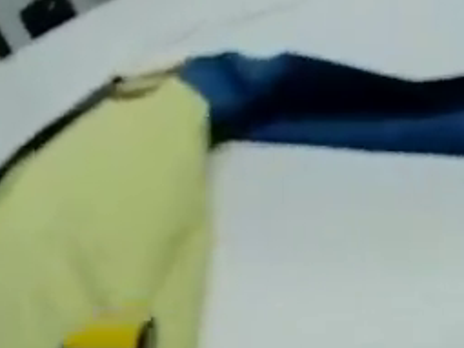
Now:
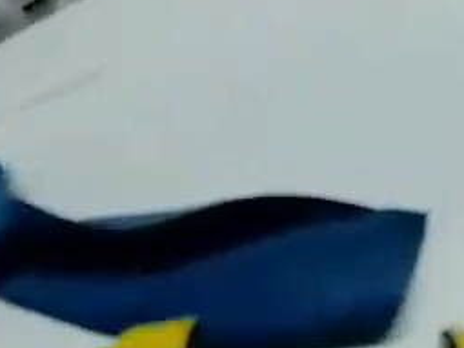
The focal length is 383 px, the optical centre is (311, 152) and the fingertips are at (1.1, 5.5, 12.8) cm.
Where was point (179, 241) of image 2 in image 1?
[421, 99]
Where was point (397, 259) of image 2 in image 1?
out of view
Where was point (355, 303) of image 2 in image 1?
out of view
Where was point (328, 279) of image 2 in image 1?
out of view
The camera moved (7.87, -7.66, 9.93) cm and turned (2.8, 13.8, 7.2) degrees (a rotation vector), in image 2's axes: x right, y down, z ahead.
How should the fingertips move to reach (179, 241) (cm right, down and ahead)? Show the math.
Match in image 1: (421, 99)
Lens distortion: too large to triangulate
Depth ≈ 17.8 cm
Right of the camera ≈ -6.6 cm
Down from the camera ≈ 4.4 cm
From the fingertips = (right, down, depth) − fingertips = (-6.6, 4.4, 17.8) − (1.1, 5.5, 12.8) = (-7.7, -1.1, 5.0) cm
Between the fingers? no
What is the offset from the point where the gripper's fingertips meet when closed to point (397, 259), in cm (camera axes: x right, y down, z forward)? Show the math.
Match in image 1: out of view, so can't triangulate
Depth ≈ 15.2 cm
Right of the camera ≈ 3.6 cm
Down from the camera ≈ 4.5 cm
From the fingertips = (right, down, depth) − fingertips = (3.6, 4.5, 15.2) − (1.1, 5.5, 12.8) = (2.5, -1.0, 2.4) cm
Between the fingers? no
